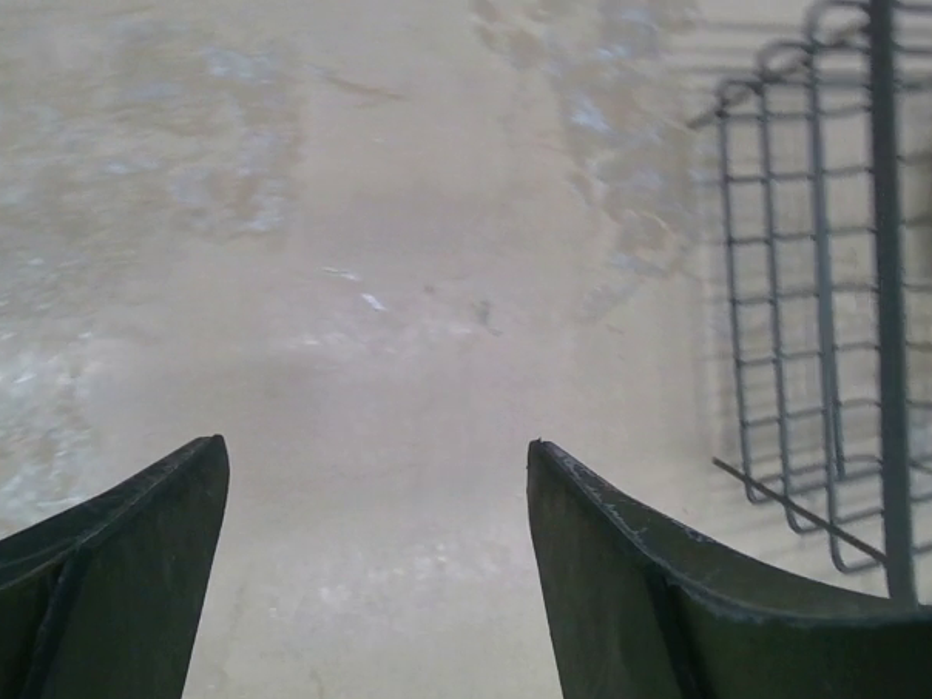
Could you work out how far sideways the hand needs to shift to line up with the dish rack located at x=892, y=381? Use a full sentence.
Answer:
Compared with the fingertips, the dish rack sits off to the side by 179 millimetres to the right.
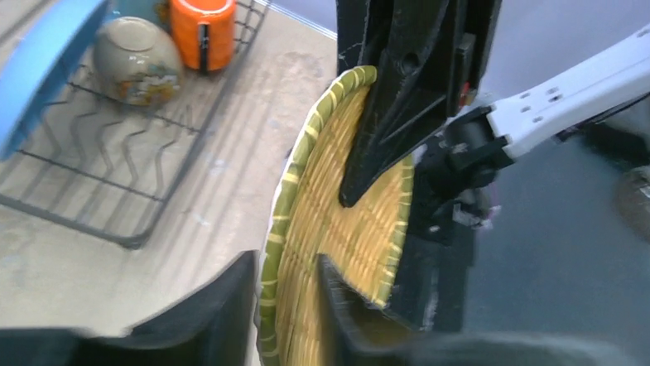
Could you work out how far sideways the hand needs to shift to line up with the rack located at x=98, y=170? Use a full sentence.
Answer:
Compared with the fingertips, the rack sits off to the side by 242 millimetres to the left.
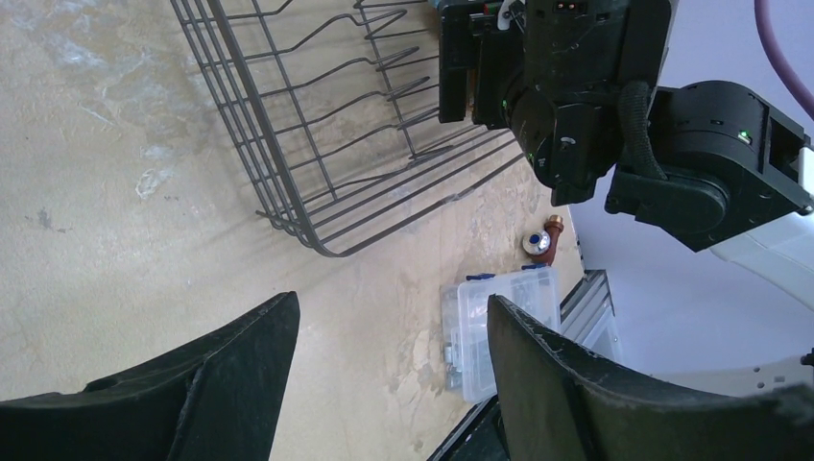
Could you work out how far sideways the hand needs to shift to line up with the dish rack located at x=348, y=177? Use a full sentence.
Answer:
Compared with the fingertips, the dish rack sits off to the side by 55 millimetres to the left.
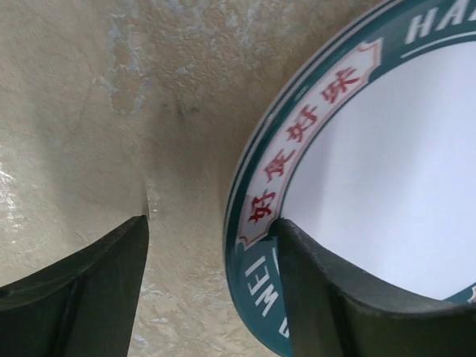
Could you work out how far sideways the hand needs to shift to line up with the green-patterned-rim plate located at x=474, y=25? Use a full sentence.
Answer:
Compared with the fingertips, the green-patterned-rim plate sits off to the side by 96 millimetres to the right.
